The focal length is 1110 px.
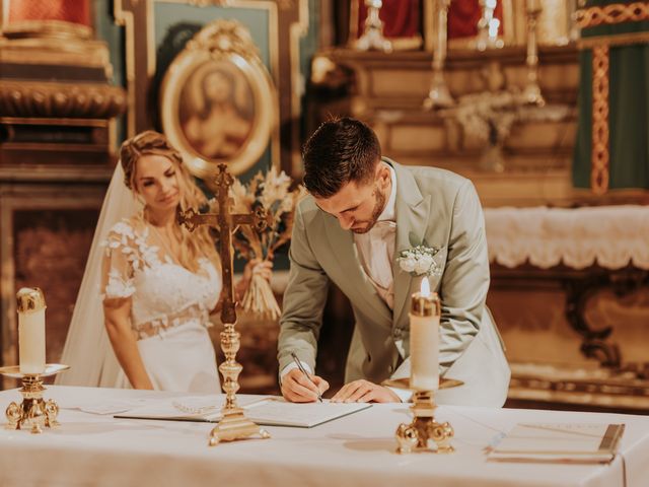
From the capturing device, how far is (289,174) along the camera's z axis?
324 inches

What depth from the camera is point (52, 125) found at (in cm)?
644

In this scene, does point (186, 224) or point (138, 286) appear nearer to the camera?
point (186, 224)

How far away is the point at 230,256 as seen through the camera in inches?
106

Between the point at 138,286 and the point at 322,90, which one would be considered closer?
the point at 138,286

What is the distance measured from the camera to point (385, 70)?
8.05 metres

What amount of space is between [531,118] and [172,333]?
4424 mm

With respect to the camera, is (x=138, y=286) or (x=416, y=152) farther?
(x=416, y=152)

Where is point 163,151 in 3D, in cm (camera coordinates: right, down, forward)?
(-60, -34, 412)

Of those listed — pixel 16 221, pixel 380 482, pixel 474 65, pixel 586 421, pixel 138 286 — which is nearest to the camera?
pixel 380 482

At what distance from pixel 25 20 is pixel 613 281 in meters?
3.83

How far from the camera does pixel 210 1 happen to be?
8.00 metres

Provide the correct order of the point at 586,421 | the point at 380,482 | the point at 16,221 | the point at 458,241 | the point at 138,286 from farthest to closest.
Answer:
the point at 16,221 → the point at 138,286 → the point at 458,241 → the point at 586,421 → the point at 380,482

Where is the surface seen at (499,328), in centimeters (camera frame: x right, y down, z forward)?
(110, 53, 699)

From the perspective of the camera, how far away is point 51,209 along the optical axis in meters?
6.20

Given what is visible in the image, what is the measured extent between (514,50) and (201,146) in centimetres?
234

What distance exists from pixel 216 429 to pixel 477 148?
5.76m

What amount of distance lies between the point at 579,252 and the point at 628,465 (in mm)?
4323

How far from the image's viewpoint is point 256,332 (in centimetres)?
745

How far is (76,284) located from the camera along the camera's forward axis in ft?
20.6

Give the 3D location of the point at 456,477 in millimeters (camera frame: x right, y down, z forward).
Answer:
(262, 462, 2189)

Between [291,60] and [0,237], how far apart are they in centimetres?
304

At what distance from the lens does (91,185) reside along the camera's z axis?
6301 mm
